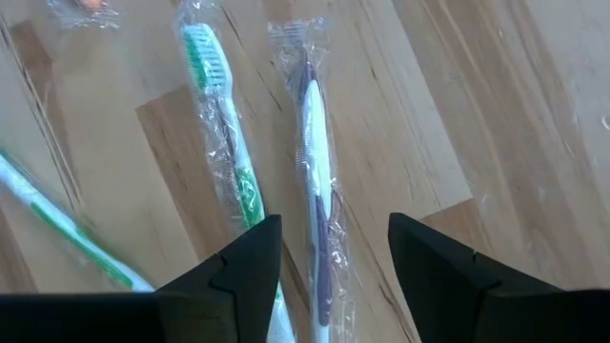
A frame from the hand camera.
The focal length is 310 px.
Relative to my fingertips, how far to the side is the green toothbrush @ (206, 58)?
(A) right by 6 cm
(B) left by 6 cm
B
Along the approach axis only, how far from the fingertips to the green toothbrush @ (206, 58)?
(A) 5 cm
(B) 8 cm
A
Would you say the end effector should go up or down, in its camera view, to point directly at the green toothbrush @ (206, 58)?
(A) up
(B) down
A
